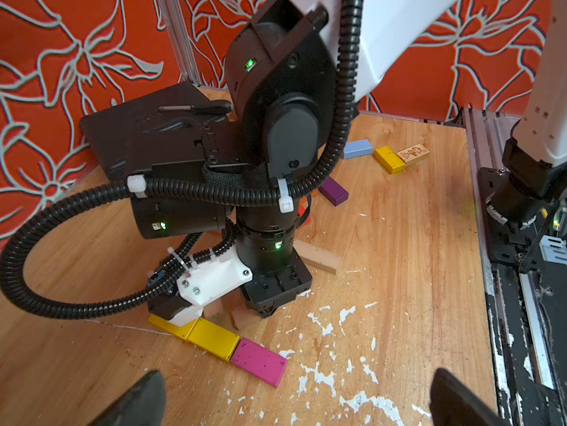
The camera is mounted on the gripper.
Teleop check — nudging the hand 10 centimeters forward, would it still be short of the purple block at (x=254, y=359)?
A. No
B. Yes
B
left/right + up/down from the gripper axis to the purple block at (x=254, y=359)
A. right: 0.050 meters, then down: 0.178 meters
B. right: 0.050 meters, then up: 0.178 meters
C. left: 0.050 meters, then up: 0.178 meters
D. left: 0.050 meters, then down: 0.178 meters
D
